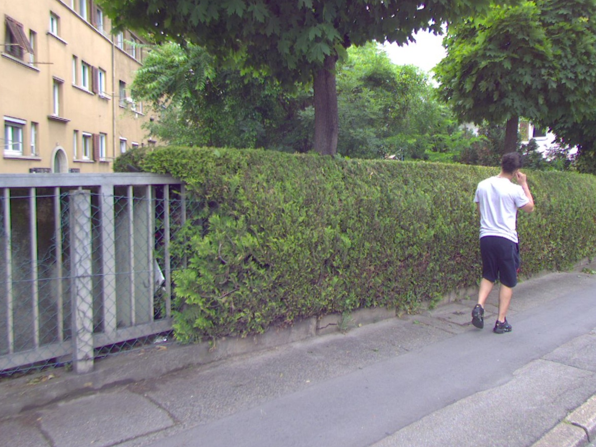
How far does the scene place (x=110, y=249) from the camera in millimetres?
3315

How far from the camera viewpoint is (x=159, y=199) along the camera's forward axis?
3.56m

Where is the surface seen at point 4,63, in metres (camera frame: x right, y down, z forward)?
(-8.79, -4.58, 14.64)

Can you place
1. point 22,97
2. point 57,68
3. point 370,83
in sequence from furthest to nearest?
point 57,68 > point 22,97 > point 370,83

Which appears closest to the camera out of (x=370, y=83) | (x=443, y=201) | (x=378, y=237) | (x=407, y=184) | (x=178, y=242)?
(x=178, y=242)

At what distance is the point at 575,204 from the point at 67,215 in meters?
7.78

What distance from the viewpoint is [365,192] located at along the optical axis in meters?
4.73

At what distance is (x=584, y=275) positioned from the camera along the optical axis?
7.82 m

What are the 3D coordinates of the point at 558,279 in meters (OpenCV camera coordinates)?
(3.90, 0.80, 7.61)

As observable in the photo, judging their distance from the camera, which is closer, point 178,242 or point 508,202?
point 178,242

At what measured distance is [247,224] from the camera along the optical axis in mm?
3848

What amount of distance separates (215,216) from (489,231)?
281 centimetres

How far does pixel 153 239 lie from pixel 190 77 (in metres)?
8.95

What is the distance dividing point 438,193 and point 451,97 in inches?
110

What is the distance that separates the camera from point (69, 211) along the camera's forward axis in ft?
10.3

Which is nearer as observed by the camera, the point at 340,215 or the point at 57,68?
the point at 340,215

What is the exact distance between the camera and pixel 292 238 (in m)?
4.06

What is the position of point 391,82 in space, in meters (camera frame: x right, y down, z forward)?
(2.35, -3.40, 12.36)

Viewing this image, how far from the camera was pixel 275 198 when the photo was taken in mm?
3938

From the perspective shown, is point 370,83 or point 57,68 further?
point 57,68

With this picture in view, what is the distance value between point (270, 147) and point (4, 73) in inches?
552

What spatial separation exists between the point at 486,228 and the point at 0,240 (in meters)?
4.16

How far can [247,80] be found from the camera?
5.08 metres
